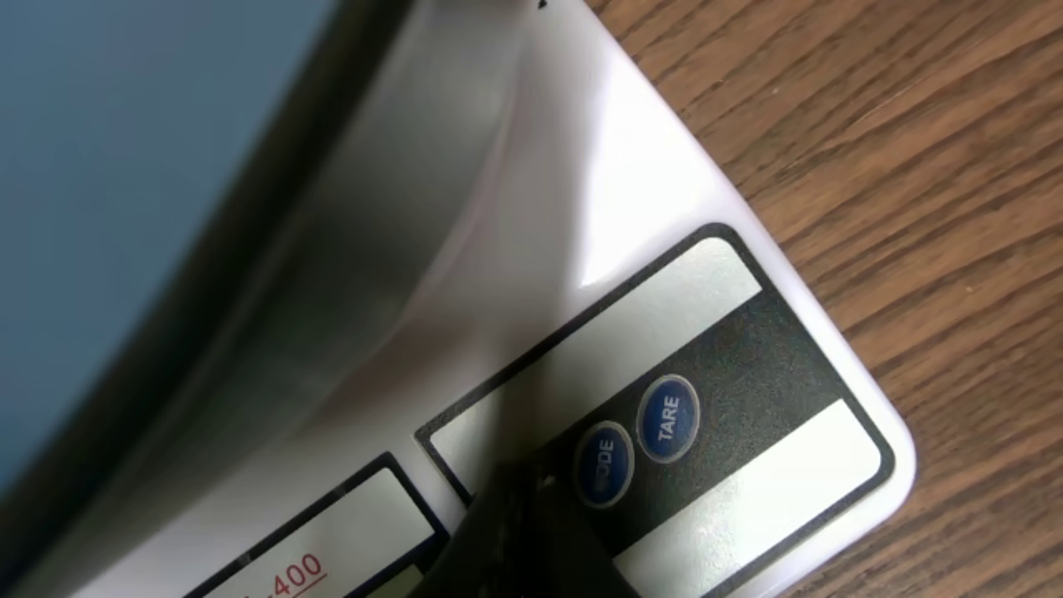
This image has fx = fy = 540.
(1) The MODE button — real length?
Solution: 1.5 cm, roughly.
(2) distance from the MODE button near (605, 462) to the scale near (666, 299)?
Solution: Somewhere around 3.1 cm.
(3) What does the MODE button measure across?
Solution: About 1.0 cm across.
